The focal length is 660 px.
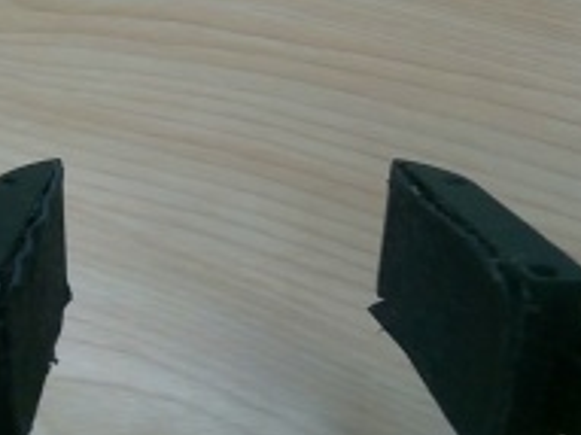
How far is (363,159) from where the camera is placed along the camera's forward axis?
17.3 centimetres

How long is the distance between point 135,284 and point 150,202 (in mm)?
23

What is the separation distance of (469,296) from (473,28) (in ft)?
0.446

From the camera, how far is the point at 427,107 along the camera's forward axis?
183mm

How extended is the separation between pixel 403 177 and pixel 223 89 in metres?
0.098

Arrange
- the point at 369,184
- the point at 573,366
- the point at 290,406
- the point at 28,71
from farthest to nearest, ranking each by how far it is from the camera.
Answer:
1. the point at 28,71
2. the point at 369,184
3. the point at 290,406
4. the point at 573,366

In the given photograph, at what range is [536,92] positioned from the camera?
0.186m

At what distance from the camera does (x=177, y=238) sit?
0.159 meters

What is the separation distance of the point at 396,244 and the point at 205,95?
0.325 ft

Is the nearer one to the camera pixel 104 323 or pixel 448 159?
pixel 104 323

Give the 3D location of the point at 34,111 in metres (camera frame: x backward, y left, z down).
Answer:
(-0.181, 0.074, -0.031)

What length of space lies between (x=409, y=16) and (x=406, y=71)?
0.075ft

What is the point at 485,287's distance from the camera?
0.079 metres

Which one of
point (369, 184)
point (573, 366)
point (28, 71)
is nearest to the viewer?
point (573, 366)

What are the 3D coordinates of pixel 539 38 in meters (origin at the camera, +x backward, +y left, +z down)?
(-0.197, -0.068, -0.051)

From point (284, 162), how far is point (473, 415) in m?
0.097

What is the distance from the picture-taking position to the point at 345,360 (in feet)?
0.473

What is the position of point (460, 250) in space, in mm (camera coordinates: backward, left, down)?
(-84, -20, 4)

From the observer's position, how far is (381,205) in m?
0.166

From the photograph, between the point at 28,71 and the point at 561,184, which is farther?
the point at 28,71

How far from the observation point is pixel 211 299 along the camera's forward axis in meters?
0.151

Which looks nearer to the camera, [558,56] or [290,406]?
[290,406]

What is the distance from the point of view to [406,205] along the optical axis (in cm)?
9.8
